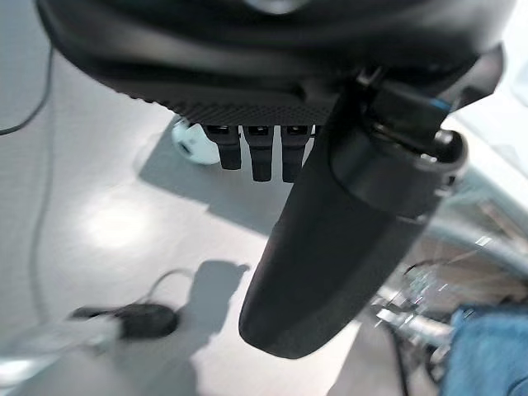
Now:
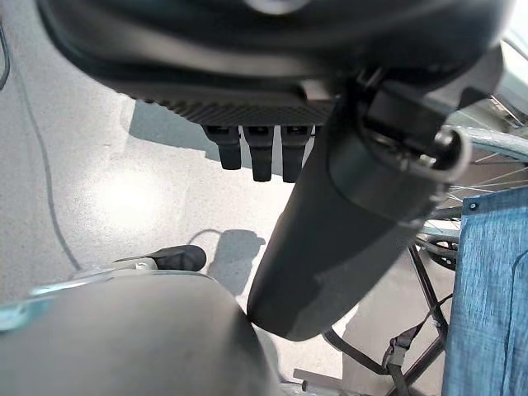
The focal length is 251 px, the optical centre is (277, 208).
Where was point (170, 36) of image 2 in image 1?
on the gripper
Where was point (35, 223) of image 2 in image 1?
[12, 249]
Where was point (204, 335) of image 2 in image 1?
out of view
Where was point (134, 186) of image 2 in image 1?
[126, 230]
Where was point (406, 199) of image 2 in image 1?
on the gripper
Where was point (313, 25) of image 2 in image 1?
on the gripper
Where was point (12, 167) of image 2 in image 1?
[11, 189]
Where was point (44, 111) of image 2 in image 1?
[62, 142]
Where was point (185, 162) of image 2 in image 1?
[184, 214]
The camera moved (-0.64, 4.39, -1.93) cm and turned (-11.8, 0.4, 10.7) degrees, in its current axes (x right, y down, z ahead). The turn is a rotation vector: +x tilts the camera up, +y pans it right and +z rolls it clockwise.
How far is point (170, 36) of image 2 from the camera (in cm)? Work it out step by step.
Same point in image 1: it moves with the camera, so can't triangulate
Estimated depth: about 4.5 cm
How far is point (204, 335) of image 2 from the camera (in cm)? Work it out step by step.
Same point in image 1: out of view, so can't triangulate
Estimated depth: about 9.0 cm
